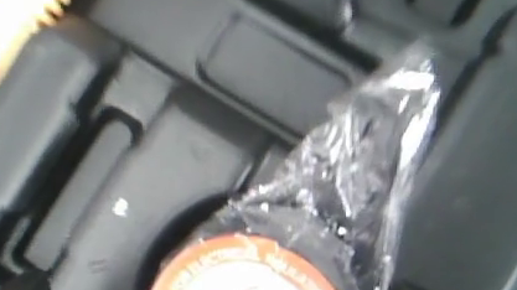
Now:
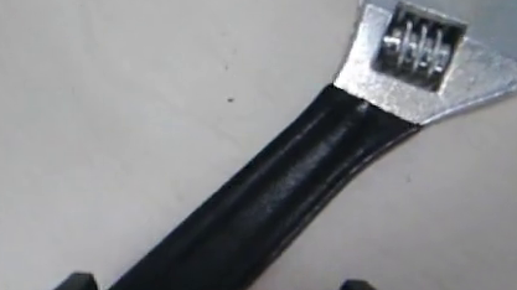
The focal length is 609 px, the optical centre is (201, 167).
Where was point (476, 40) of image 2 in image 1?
out of view
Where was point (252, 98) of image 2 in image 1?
out of view
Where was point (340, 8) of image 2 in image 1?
out of view
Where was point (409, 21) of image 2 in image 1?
out of view
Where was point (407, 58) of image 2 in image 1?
out of view
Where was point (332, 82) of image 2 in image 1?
out of view
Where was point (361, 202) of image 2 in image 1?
out of view
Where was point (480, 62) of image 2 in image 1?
out of view
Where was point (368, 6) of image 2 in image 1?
out of view
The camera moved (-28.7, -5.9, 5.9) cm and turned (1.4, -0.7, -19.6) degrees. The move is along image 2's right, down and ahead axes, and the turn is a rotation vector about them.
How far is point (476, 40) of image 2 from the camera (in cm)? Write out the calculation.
Match in image 1: out of view, so can't triangulate
Depth by eye ~ 14.3 cm
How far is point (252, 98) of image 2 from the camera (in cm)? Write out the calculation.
Match in image 1: out of view, so can't triangulate
Depth by eye ~ 15.0 cm
